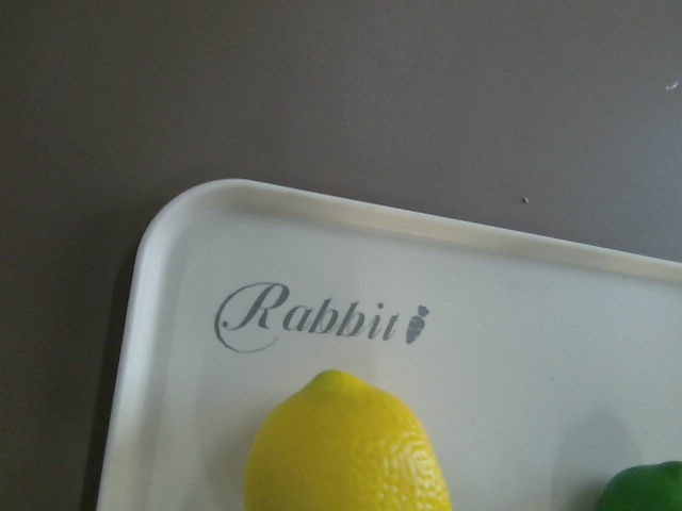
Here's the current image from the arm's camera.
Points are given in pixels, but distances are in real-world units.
What's the distance between point 274,386 and point 53,470? -> They're about 79 mm apart.
i need the depth for point 264,384 -> Somewhere near 190 mm.
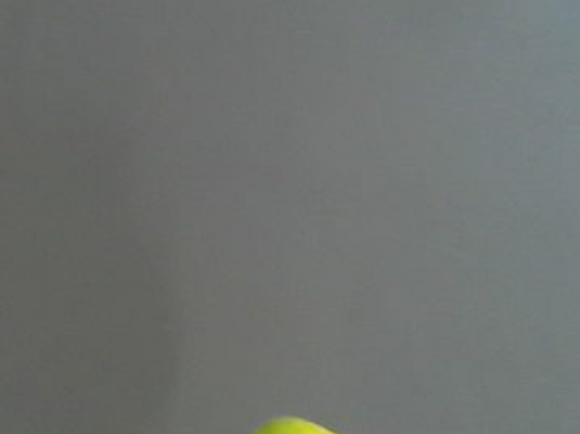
What's the distance between point 231,431 and point 42,237? -> They're about 79 mm apart.
i need the depth for point 264,249 -> Somewhere near 224 mm.
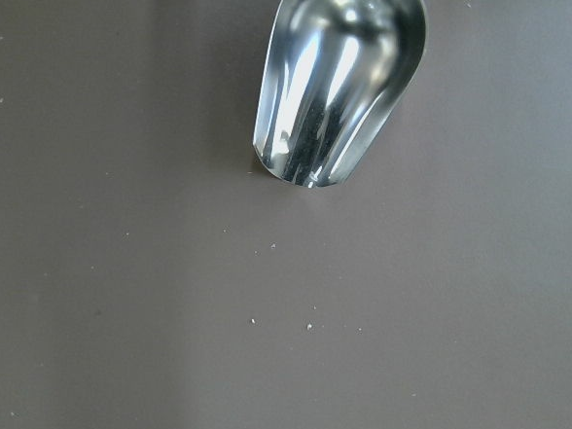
What's the distance between point 268,271 and point 232,428? -> They're about 114 mm apart.
i need the depth for point 455,55 -> Somewhere near 332 mm.
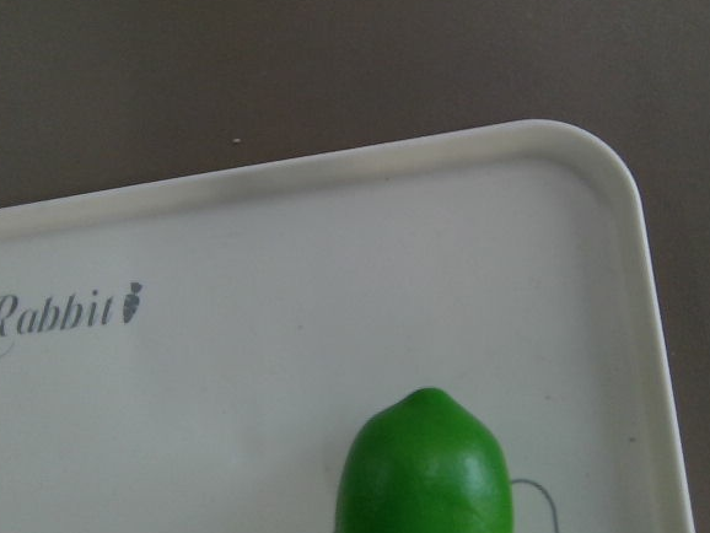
What's the distance between point 659,312 and point 275,44? -> They're about 179 mm apart.
i need the depth for point 461,468 -> Somewhere near 166 mm.
